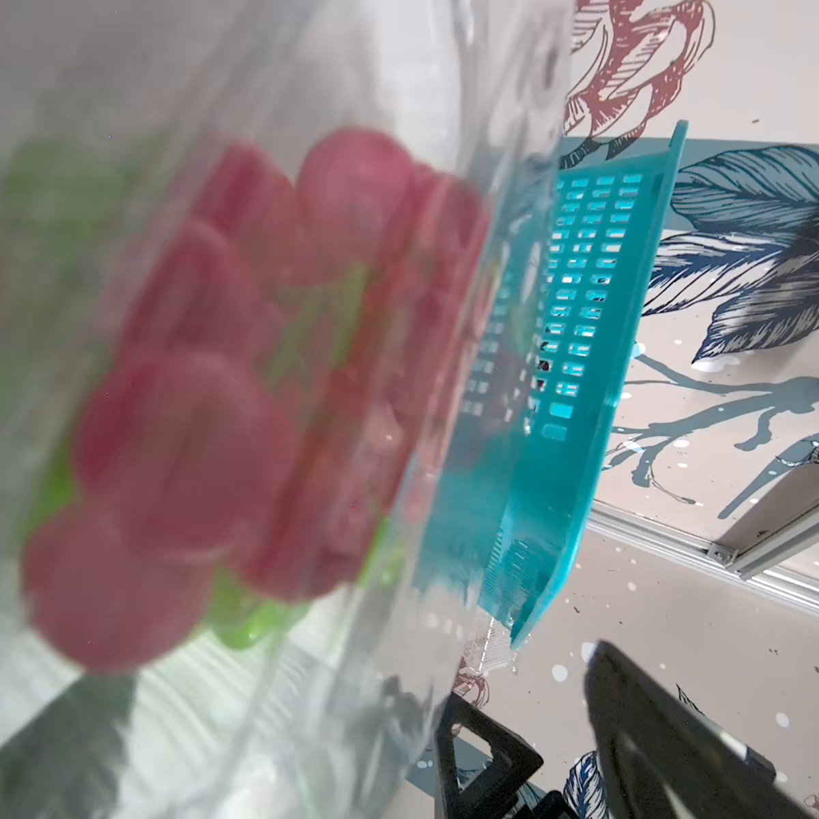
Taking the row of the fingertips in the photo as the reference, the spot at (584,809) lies below it.
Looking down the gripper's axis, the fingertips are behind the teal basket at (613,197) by 208 mm.
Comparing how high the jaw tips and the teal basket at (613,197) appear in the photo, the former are lower.
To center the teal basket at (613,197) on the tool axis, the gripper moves 139 mm right and 67 mm up.
